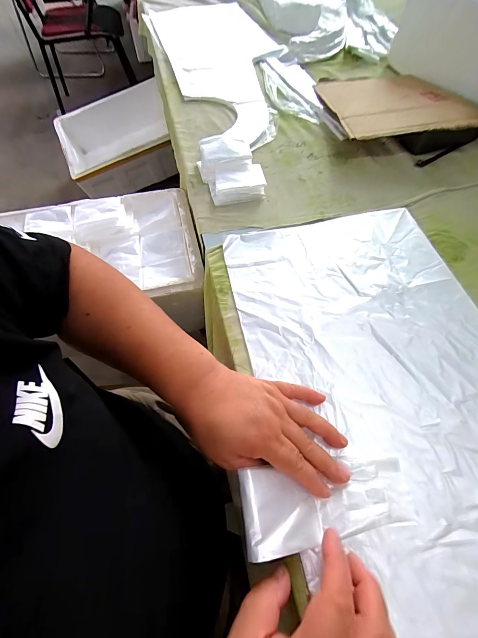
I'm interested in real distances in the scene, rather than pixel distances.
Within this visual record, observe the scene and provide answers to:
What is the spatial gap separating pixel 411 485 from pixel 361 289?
232 millimetres

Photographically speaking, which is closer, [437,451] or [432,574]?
[432,574]

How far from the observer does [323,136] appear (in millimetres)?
589

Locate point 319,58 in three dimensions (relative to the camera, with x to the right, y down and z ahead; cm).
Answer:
(21.0, -68.3, 75.0)

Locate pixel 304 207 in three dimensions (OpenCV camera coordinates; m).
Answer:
(0.109, -0.187, 0.486)

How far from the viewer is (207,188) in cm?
52.5

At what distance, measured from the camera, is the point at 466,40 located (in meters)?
0.599

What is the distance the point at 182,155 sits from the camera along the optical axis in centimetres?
57.2

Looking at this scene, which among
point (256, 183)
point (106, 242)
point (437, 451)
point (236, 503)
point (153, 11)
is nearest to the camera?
point (437, 451)

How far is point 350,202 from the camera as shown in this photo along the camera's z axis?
485 mm

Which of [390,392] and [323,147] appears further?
[323,147]

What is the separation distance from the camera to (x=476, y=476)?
30.3 cm

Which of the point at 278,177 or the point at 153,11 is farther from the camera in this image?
the point at 153,11

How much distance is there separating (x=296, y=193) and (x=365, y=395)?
351 millimetres

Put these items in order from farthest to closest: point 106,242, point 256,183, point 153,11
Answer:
point 153,11, point 106,242, point 256,183

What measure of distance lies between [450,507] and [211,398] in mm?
251

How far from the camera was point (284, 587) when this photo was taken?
0.236 metres

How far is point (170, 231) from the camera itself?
558 millimetres

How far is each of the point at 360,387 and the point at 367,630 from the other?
200mm

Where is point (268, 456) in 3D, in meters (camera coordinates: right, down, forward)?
(0.026, 0.124, 0.269)

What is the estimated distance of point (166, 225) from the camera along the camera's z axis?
1.862 ft

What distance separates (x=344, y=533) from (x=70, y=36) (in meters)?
2.016

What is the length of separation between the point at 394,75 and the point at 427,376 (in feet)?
2.443
